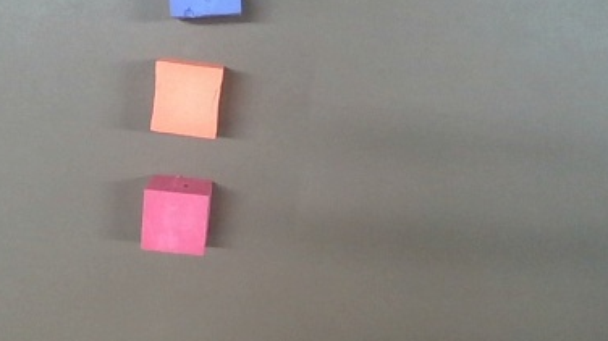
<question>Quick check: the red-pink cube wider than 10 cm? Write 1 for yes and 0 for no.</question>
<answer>0</answer>
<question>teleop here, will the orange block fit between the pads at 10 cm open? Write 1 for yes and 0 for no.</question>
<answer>1</answer>
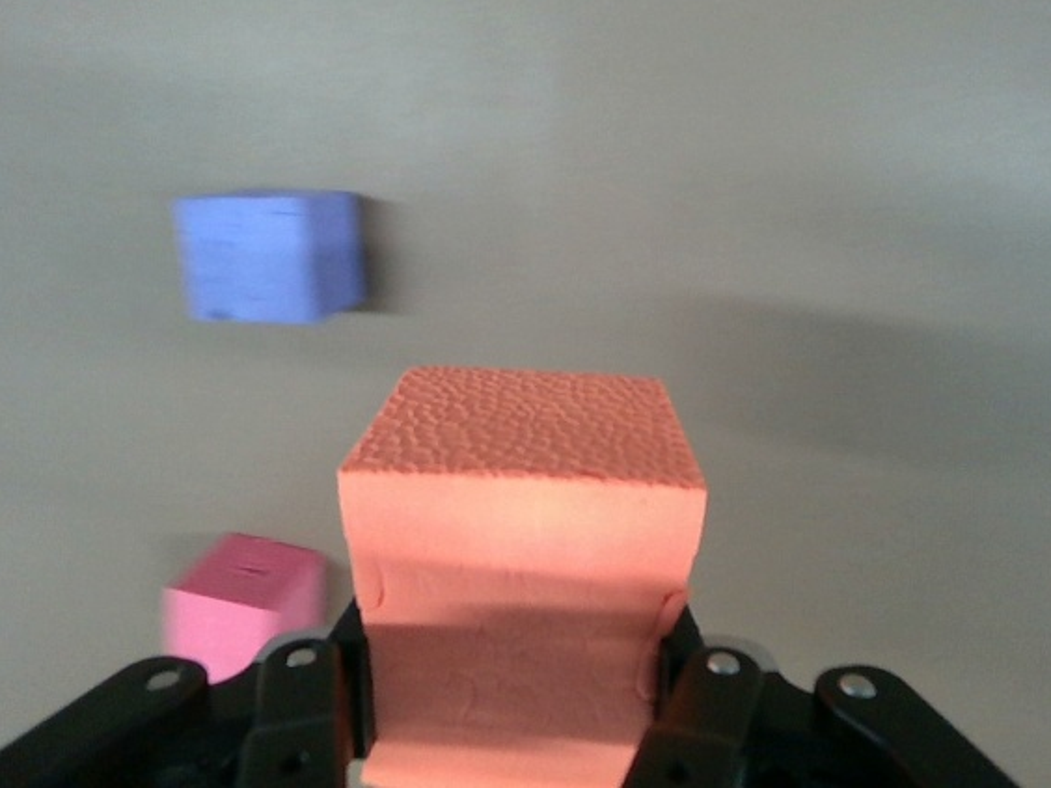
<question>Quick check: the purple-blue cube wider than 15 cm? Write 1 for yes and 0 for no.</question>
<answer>0</answer>
